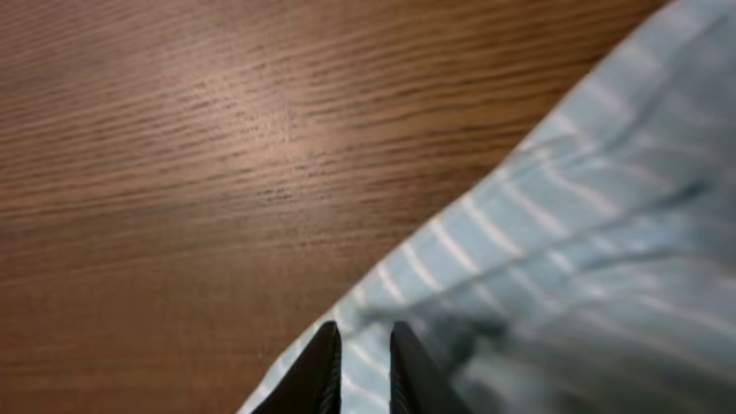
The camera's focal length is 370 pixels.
[INFO] the point at (621,365) distance from viewpoint (meters): 0.09
[INFO] depth of the point at (130,299) (meters): 0.14
[INFO] the point at (404,102) depth (from camera) (meters): 0.10
